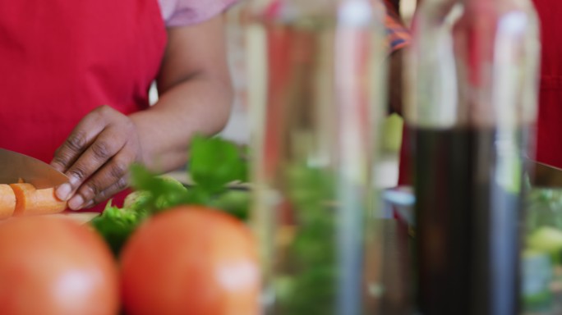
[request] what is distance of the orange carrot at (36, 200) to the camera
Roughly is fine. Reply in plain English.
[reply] Roughly 1159 mm from the viewpoint.
